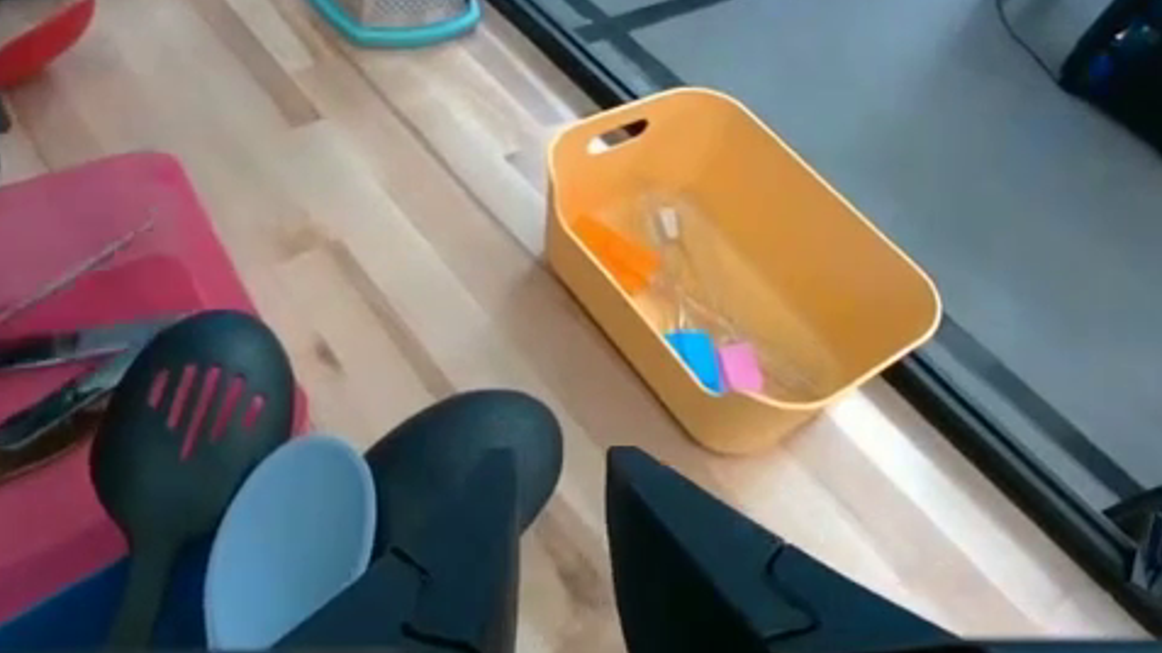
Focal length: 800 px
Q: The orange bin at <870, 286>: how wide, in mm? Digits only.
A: 213
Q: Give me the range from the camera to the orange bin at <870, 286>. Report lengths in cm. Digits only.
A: 44.1
